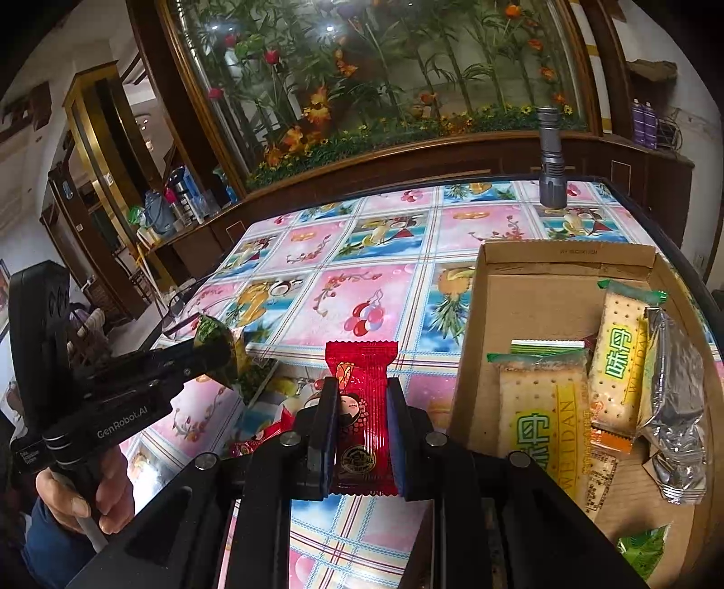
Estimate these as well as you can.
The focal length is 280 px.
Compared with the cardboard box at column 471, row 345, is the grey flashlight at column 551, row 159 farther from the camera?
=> yes
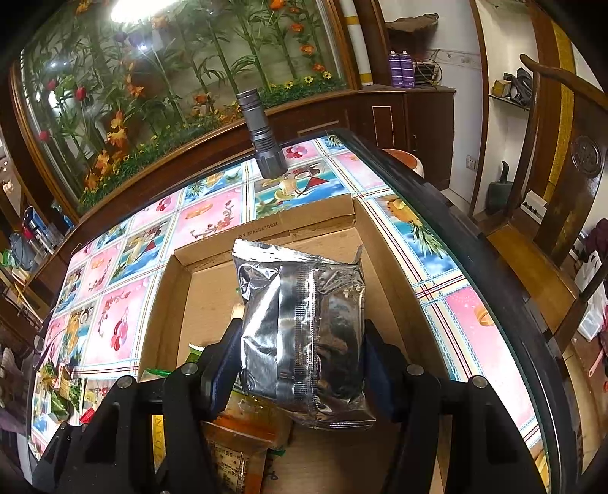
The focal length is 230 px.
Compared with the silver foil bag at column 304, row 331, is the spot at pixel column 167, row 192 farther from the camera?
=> yes
